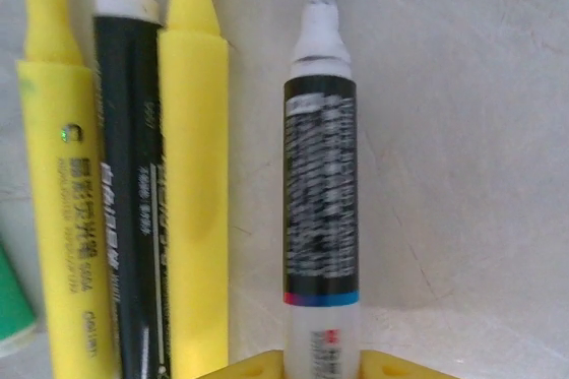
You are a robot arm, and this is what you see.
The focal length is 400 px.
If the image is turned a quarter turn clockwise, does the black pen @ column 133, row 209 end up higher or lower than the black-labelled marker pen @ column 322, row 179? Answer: higher
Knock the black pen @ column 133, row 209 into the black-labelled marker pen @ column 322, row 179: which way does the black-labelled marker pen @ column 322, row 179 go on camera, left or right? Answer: right
